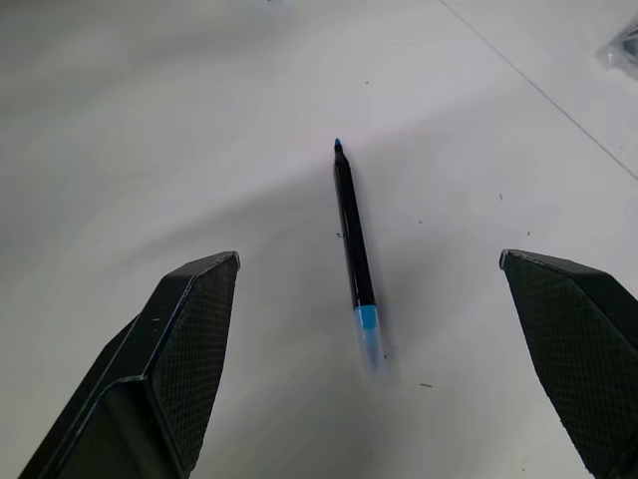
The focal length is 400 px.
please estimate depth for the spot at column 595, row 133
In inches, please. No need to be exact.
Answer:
12 inches
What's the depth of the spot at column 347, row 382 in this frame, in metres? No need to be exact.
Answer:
0.17 metres
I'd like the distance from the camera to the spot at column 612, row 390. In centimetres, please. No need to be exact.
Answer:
6 centimetres
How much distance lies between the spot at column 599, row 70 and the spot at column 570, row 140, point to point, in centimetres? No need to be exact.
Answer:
10 centimetres
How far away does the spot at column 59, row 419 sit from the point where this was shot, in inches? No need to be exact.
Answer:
2 inches
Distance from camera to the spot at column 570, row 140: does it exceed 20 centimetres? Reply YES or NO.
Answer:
YES
